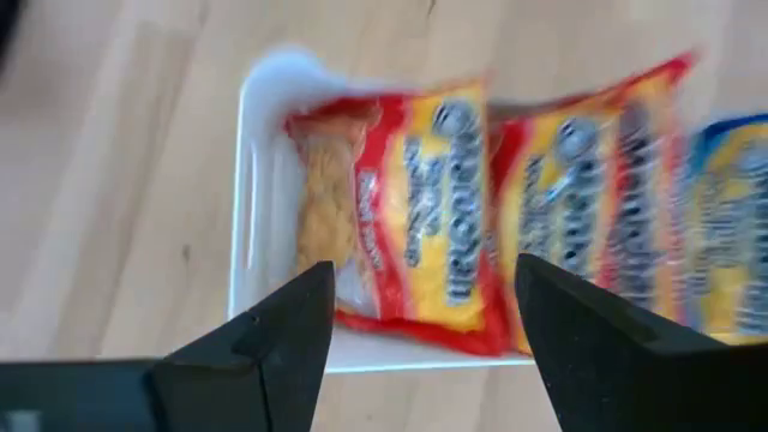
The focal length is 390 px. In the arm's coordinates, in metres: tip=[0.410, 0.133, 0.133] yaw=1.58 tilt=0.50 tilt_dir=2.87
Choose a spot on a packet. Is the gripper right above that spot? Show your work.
Packet: at (396, 215)
Where the gripper would land: (376, 274)
Error right in the image: about 0.008 m
Error up in the image: about 0.028 m
Image right, in the arm's axes = (cos(yaw), sin(yaw)) = (cos(1.58), sin(1.58)) = (-0.009, 1.000)
Image up, in the arm's axes = (-sin(yaw), cos(yaw)) = (-1.000, -0.009)
Move = error right * image right + error up * image up = 0.008 * (-0.009, 1.000) + 0.028 * (-1.000, -0.009) = (-0.028, 0.008) m
New position = tip + move = (0.410, 0.133) + (-0.028, 0.008) = (0.382, 0.141) m
Distance to move = sqrt((-0.028)^2 + 0.008^2) = 0.029 m
Lined up (within 0.02 m)? 0.029 >= 0.02, so no
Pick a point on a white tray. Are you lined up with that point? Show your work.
White tray: at (289, 84)
Where the gripper would land: (376, 274)
Error right in the image: about -0.050 m
Error up in the image: about 0.114 m
Image right, in the arm's axes = (cos(yaw), sin(yaw)) = (cos(1.58), sin(1.58)) = (-0.009, 1.000)
Image up, in the arm's axes = (-sin(yaw), cos(yaw)) = (-1.000, -0.009)
Move = error right * image right + error up * image up = -0.050 * (-0.009, 1.000) + 0.114 * (-1.000, -0.009) = (-0.114, -0.051) m
New position = tip + move = (0.410, 0.133) + (-0.114, -0.051) = (0.296, 0.082) m
Distance to move = sqrt((-0.114)^2 + (-0.051)^2) = 0.125 m
Lined up (within 0.02 m)? 0.125 >= 0.02, so no
